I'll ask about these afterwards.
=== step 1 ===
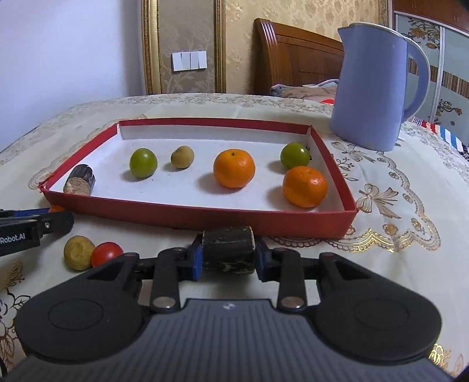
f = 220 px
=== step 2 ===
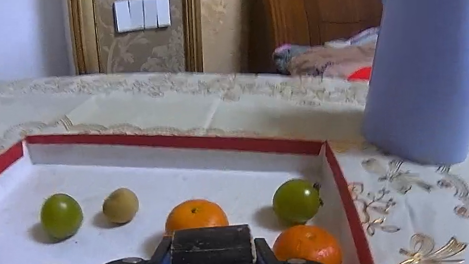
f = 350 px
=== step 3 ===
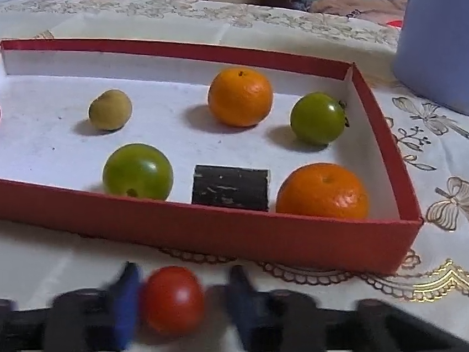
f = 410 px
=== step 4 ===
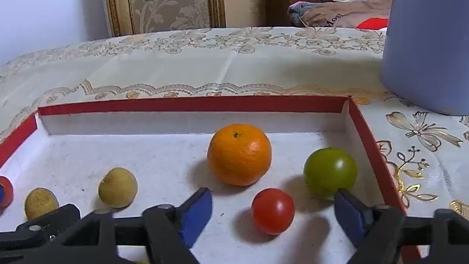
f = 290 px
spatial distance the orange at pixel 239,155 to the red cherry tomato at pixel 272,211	43 mm
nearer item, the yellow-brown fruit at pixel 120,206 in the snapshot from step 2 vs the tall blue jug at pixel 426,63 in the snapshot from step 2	the yellow-brown fruit
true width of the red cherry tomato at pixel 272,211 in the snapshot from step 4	25 mm
